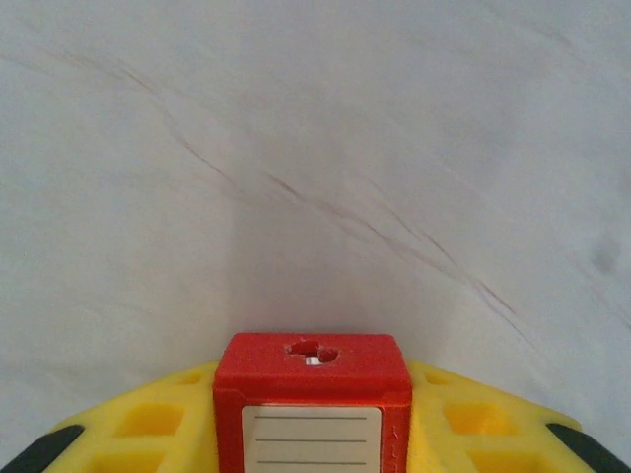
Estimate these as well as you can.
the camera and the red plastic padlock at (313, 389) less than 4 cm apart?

No.

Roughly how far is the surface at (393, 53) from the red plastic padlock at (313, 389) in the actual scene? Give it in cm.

7.5 cm.

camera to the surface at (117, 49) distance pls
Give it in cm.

8.4 cm.

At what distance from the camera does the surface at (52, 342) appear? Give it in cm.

9.2 cm.

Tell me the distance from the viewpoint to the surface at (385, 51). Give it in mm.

88 mm.

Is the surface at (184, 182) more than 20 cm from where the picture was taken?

No.

